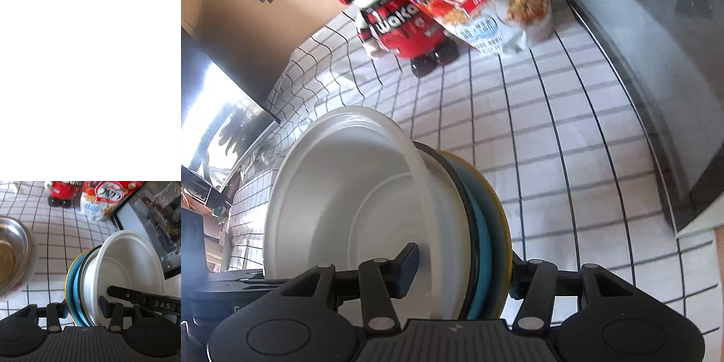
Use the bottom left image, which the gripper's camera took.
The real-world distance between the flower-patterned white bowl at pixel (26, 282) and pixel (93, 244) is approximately 0.233 meters.
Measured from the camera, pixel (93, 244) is 0.327 meters away.
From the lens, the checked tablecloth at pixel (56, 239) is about 0.266 meters away.
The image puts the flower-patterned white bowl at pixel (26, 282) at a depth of 0.160 meters.
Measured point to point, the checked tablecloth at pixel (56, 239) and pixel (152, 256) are 0.234 meters apart.
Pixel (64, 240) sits 0.278 meters from the camera.
